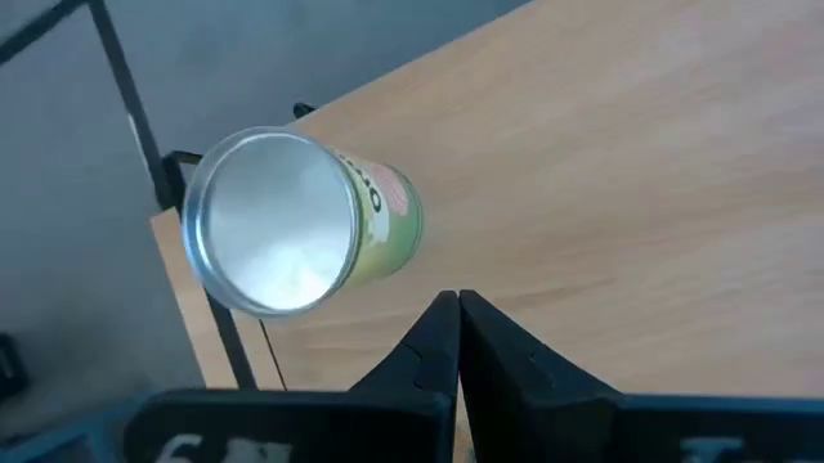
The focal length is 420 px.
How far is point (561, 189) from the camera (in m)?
0.213
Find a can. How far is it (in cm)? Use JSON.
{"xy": [301, 226], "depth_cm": 14.6}
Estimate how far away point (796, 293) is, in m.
0.190
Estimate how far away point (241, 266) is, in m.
0.150
